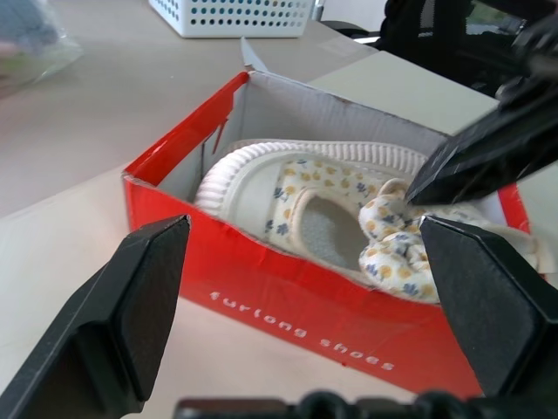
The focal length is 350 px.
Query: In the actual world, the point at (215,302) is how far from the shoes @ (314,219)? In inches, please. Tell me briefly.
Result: About 2.8 inches.
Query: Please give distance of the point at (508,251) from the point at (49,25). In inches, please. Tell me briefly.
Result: About 14.6 inches, straight-line.
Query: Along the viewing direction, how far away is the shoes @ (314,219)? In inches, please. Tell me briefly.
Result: It's 6.6 inches away.
